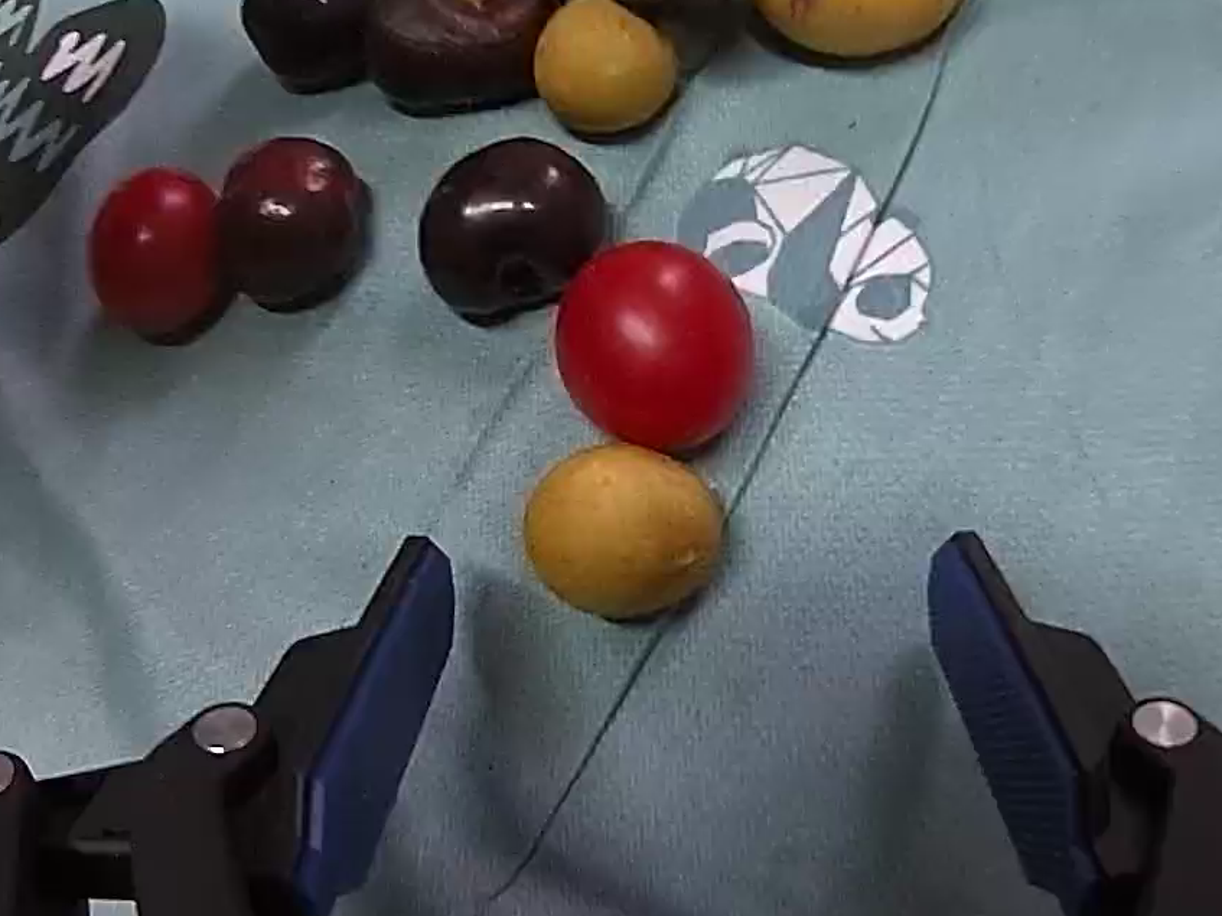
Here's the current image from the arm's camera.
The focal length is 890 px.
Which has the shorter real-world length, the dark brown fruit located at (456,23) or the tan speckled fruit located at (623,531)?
The tan speckled fruit
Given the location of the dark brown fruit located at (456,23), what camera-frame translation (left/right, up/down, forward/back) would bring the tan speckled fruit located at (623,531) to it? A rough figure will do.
4 centimeters to the left, then 9 centimeters up, then 5 centimeters forward
